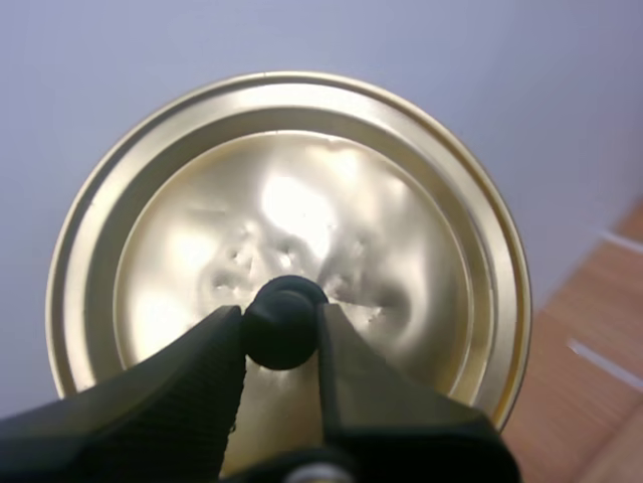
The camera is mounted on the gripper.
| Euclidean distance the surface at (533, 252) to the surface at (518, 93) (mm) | 198 |
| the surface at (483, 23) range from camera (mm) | 276 |
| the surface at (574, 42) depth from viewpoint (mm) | 348 |
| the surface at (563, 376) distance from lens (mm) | 445 |
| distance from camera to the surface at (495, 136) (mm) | 330 |
